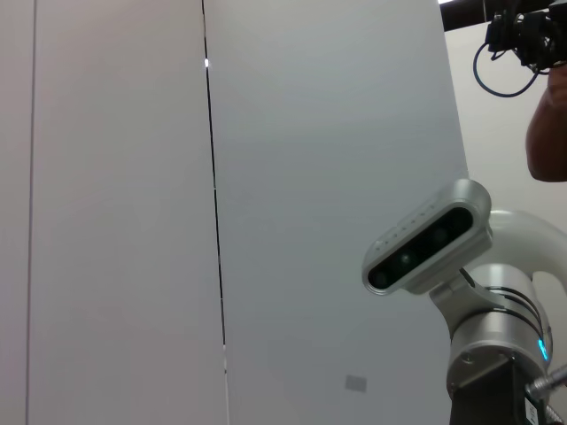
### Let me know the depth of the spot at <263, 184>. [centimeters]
Approx. 92.7 centimeters.

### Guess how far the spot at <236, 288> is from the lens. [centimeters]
Approx. 89.9 centimeters.

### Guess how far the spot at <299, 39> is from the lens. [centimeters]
Approx. 96.7 centimeters.

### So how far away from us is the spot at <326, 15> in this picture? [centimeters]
Approx. 95.7 centimeters.

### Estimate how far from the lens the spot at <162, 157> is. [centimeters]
Approx. 80.3 centimeters.

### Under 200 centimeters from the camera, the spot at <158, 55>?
Yes.

